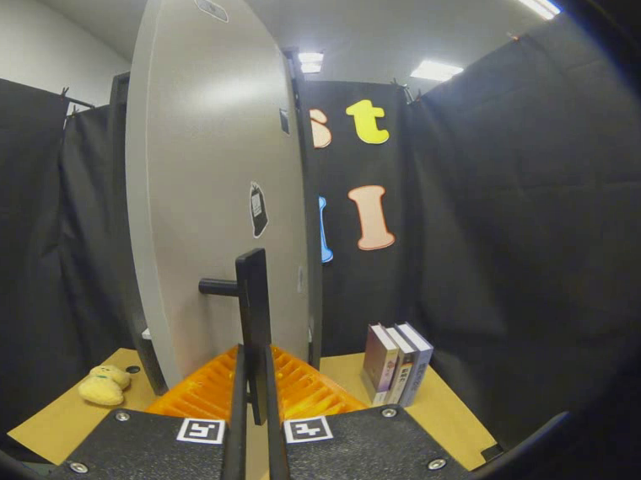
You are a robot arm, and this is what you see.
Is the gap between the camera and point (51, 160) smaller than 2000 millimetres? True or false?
true
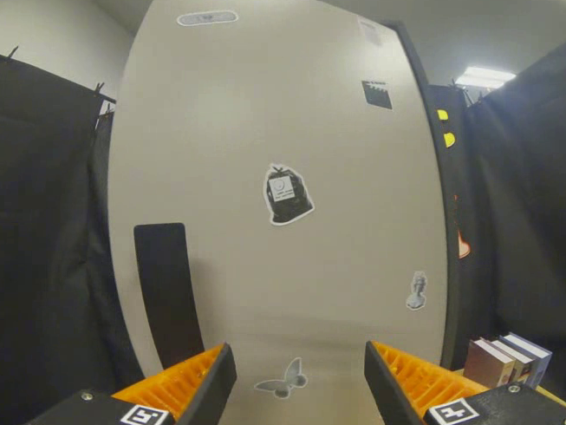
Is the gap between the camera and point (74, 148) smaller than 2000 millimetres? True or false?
true
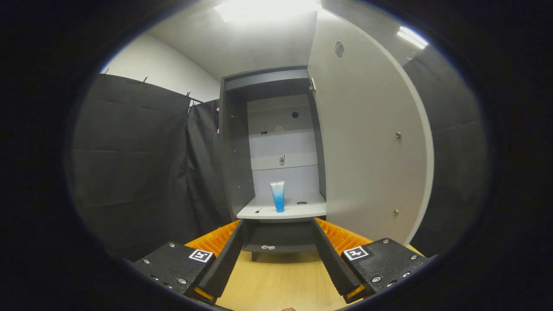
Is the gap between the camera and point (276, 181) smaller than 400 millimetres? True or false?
false
